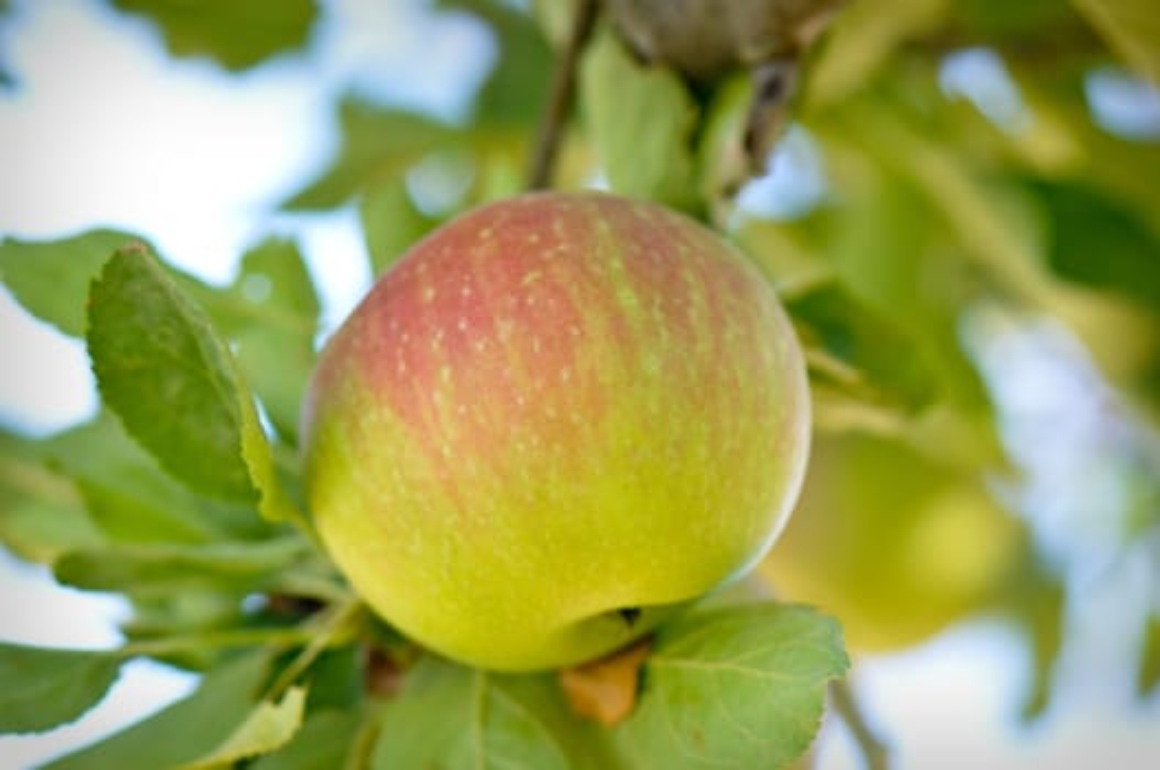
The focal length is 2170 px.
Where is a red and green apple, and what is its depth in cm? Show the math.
Location: (553, 430)
Edge pixels: (324, 544), (782, 311)
Size in pixels = sqrt((782 - 324)^2 + (544 - 311)^2) = 514 px
Real size: about 7.3 cm
Distance = focal length * real size / size in pixels = 2170 * 7.3 / 514 = 30.8 cm
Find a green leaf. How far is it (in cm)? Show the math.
Location: (174, 379)
Edge pixels: (106, 262), (249, 502)
Size in pixels = sqrt((249 - 106)^2 + (502 - 262)^2) = 279 px
Real size: about 4.2 cm
Distance = focal length * real size / size in pixels = 2170 * 4.2 / 279 = 32.7 cm
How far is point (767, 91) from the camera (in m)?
0.369
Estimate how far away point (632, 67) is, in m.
0.386
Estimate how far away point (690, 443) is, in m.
0.301
